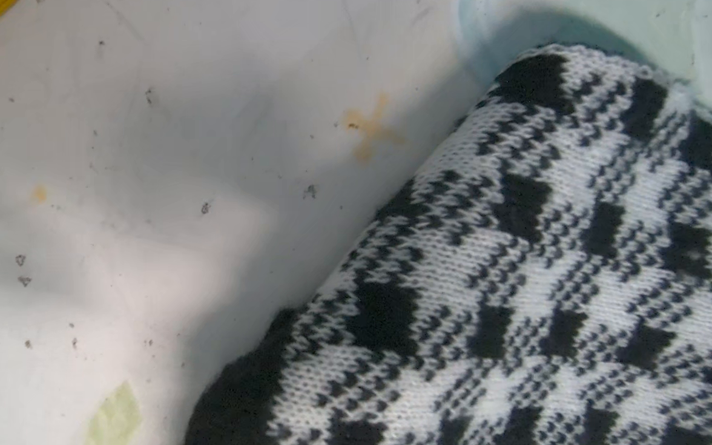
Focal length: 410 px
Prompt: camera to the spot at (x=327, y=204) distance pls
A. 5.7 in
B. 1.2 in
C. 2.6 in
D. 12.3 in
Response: A

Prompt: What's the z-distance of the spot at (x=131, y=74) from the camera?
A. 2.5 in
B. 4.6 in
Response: B

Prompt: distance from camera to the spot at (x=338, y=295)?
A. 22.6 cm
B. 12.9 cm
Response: B

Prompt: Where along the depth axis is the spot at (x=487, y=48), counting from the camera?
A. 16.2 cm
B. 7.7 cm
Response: A

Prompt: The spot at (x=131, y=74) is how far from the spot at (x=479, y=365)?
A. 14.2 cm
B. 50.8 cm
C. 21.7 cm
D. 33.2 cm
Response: A

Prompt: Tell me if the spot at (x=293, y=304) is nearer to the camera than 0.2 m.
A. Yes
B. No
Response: A

